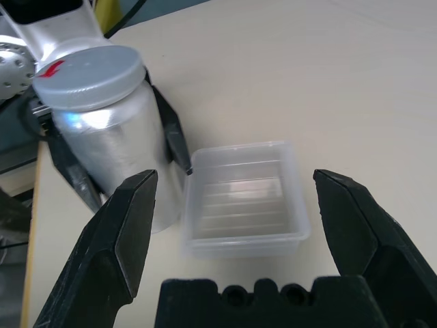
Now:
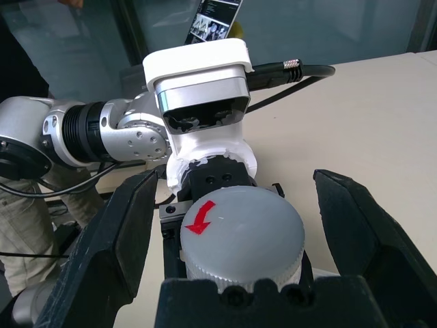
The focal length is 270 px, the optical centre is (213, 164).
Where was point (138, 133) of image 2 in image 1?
[0, 59]
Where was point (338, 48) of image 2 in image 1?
out of view
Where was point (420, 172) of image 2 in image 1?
[287, 70]
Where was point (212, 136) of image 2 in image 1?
[70, 35]
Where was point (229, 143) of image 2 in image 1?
[91, 40]
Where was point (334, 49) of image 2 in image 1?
out of view
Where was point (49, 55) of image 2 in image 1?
out of view
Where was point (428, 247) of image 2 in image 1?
[297, 119]
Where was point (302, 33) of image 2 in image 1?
out of view
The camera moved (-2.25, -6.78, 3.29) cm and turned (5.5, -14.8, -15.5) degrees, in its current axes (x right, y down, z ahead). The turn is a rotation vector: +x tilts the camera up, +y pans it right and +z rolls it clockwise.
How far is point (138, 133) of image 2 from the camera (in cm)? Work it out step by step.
Match in image 1: (0, 59)
Lens distortion: small
Corrected for the turn = (0, 59) rotated by (-5.5, 14.8, 15.5) degrees = (125, 64)
Disparity in y = 64 − 133 = -69 px
Pixels from centre = 64 − 164 = -100 px
Depth = (focal length × move down − pixels from centre × move ahead) ÷ disparity = (270 × (-6.78) − (-100) × 3.29) ÷ (-69) = (-1830.6 − (-329)) ÷ (-69) = -1501.6 ÷ (-69) = 21.8 cm
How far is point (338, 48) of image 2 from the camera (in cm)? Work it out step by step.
Match in image 1: out of view, so can't triangulate
Depth ≈ 129.1 cm
